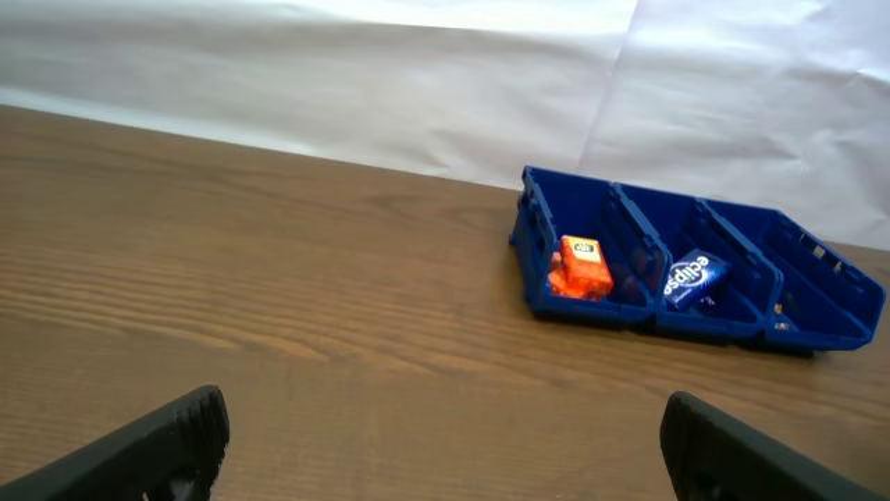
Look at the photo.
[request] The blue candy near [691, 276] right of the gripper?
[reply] Yes.
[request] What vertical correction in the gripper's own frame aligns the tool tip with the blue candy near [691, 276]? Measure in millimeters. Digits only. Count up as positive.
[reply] -126
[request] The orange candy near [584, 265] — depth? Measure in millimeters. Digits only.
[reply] 395
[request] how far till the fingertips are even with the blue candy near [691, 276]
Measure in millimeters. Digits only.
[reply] 294
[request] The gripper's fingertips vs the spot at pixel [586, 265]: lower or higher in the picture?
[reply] Lower.
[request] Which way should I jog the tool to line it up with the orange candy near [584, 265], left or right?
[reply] right
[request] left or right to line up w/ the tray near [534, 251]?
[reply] right
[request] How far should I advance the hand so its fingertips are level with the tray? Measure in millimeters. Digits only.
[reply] 303
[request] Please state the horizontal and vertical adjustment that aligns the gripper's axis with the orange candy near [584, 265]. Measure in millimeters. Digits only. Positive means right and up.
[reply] 113, -113
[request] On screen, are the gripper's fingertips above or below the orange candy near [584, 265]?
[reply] Below.
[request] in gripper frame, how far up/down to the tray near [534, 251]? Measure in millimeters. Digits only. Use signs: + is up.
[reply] -110
